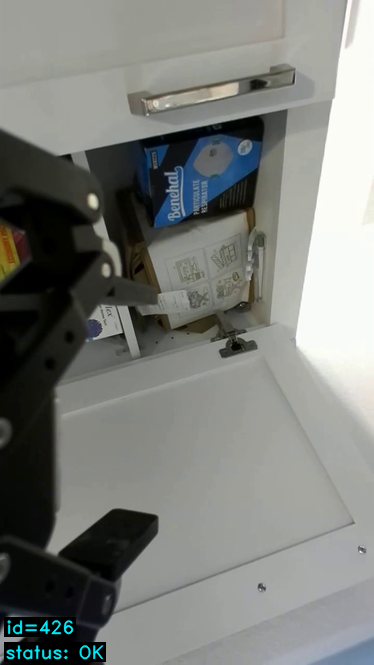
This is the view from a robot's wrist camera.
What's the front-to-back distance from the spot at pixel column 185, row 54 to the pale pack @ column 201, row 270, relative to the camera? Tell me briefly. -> 287 mm farther.
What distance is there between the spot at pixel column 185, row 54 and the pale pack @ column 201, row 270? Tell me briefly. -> Around 325 mm.
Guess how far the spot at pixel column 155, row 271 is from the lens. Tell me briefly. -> Looks like 610 mm.
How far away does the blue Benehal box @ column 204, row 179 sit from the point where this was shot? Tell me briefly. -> Estimated at 547 mm.
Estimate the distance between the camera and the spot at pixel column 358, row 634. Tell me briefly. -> Close to 448 mm.
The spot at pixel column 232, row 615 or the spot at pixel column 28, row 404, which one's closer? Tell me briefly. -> the spot at pixel column 28, row 404
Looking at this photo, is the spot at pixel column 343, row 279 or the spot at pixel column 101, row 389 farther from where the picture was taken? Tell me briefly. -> The spot at pixel column 343, row 279.
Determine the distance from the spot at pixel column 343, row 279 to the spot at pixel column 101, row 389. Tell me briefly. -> Approximately 594 mm.
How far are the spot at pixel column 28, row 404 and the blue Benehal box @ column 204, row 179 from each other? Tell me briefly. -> Somewhere around 532 mm.
